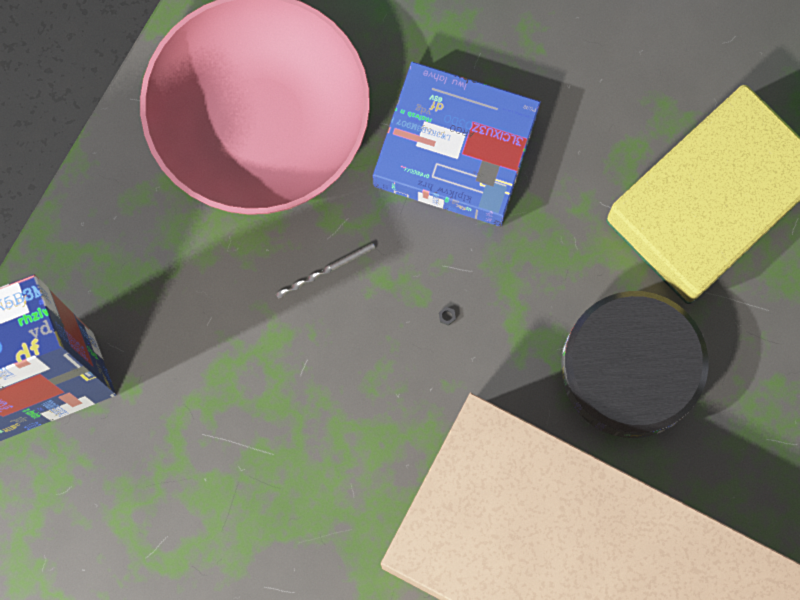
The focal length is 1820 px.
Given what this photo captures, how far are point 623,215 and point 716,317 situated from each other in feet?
0.293

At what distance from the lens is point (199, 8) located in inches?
43.70

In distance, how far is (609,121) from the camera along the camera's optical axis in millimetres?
1138

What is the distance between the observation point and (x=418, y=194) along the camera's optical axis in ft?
3.651

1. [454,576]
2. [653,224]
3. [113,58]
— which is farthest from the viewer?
[113,58]

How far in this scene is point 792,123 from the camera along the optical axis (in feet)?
3.731

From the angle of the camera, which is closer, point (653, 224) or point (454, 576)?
point (454, 576)

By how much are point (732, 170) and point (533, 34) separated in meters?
0.156

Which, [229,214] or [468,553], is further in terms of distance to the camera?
[229,214]

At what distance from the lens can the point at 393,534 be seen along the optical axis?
1.090m

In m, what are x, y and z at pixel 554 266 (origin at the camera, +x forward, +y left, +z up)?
(1.121, -0.095, 0.021)

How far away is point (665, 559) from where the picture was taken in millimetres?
1017

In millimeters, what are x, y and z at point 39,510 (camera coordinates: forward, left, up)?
(1093, 216, -126)

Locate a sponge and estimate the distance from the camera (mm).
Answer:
(712, 195), 1091 mm

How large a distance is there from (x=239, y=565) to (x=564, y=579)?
20.1 cm

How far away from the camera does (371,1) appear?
115.3cm

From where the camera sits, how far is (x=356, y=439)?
110.1cm

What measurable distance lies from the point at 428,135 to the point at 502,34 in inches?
3.63

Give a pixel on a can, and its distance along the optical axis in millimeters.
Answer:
(634, 364), 1073 millimeters
